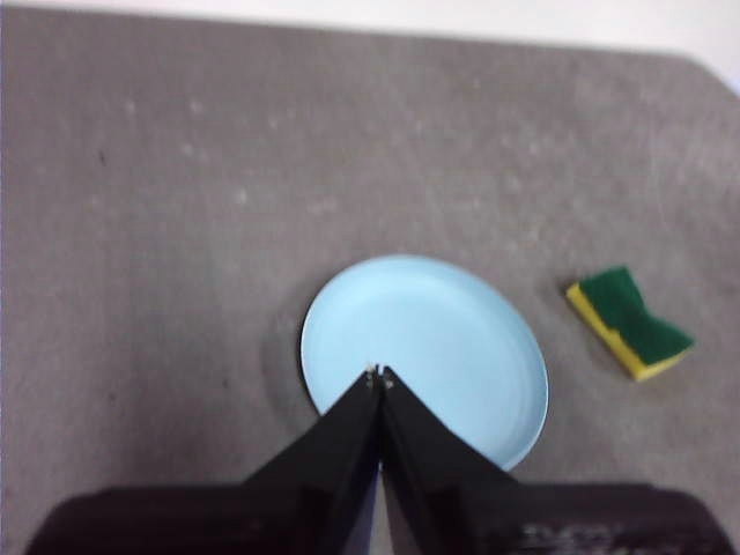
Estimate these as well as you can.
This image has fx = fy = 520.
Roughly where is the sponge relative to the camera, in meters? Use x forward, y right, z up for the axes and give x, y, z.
(0.479, 0.229, -0.041)
